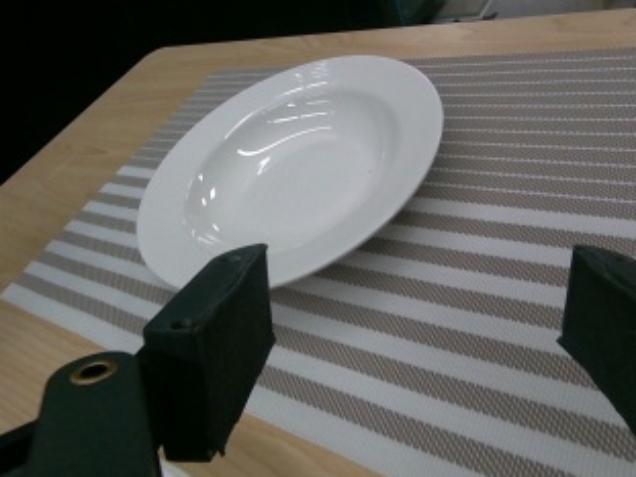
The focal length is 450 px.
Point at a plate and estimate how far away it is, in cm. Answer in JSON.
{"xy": [297, 168], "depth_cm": 32.0}
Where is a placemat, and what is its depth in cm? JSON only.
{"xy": [422, 377], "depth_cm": 20.4}
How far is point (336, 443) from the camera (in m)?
0.199
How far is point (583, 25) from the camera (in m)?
0.329
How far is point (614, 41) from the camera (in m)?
0.306
